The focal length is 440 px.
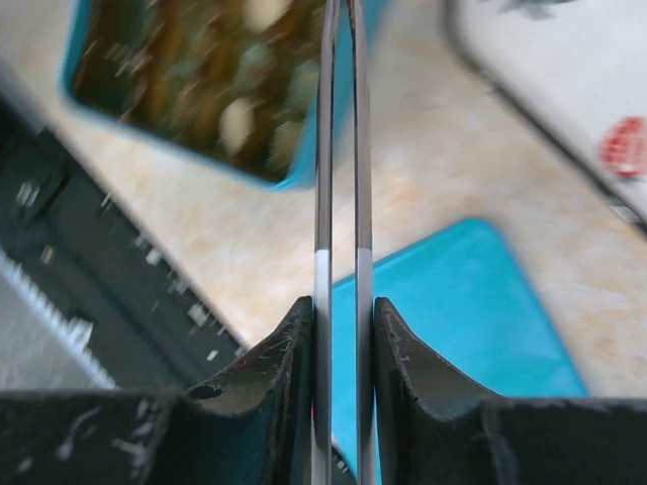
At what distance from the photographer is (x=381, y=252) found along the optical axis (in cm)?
32.3

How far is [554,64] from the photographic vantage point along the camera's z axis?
0.272 m

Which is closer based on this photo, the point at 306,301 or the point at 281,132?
the point at 306,301

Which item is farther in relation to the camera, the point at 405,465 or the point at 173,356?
the point at 173,356

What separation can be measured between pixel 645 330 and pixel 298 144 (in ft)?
0.895

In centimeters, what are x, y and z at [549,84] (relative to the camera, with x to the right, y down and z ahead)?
(14.8, -10.4, 27.4)

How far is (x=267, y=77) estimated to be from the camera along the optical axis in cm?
30.3

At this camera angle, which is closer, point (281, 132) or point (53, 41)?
point (281, 132)

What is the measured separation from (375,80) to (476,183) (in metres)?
0.102

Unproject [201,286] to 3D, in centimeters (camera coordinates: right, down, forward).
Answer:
(-9.9, 3.6, 36.8)

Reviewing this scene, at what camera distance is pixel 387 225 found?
319 millimetres

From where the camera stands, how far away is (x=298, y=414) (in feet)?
0.296

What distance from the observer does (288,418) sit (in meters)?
0.078

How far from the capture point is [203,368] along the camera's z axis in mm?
373

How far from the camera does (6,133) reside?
1.290ft

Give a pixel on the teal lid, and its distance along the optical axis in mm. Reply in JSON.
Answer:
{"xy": [456, 303], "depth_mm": 306}

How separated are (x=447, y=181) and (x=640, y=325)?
165 mm

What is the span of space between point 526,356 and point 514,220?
0.096 metres
